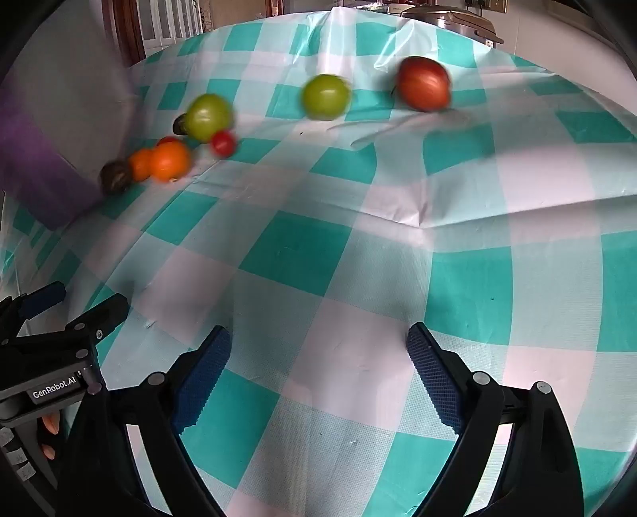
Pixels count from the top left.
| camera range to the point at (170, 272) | 14.6 centimeters |
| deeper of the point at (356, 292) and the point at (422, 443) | The point at (356, 292) |
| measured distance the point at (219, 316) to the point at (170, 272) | 5.5 centimeters |
